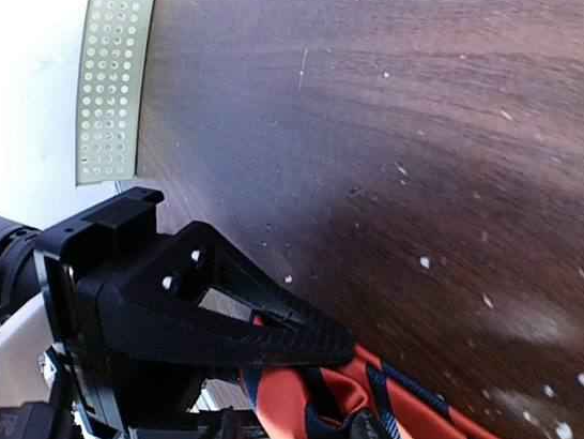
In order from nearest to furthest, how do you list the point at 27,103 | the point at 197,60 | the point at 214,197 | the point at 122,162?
1. the point at 214,197
2. the point at 197,60
3. the point at 122,162
4. the point at 27,103

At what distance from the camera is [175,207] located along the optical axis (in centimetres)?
29.5

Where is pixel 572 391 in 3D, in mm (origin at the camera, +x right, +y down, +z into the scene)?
(65, 39, 60)

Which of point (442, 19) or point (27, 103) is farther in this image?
point (27, 103)

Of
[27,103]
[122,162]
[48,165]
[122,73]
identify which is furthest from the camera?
[48,165]

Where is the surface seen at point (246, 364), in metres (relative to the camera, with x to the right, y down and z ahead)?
(-0.014, 0.044, 0.104)

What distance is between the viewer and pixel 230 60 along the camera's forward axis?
0.195 meters

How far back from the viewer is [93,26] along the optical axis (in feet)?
1.107

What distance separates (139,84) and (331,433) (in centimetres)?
43.6

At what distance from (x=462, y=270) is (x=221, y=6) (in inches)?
8.26

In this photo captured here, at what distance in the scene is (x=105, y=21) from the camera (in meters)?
0.344

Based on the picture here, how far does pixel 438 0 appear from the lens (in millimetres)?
84

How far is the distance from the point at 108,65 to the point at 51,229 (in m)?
0.359

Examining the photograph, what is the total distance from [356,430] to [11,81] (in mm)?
676

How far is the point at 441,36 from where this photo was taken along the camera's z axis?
0.283 ft

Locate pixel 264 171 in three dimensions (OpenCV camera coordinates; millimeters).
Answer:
(-13, -22, 168)

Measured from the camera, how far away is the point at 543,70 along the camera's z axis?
6.4 cm

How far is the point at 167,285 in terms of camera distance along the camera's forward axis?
11.6 cm

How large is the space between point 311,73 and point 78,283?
112mm

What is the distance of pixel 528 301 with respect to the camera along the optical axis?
2.82 inches

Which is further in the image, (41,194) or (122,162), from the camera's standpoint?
(41,194)

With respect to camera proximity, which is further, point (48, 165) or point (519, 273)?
point (48, 165)
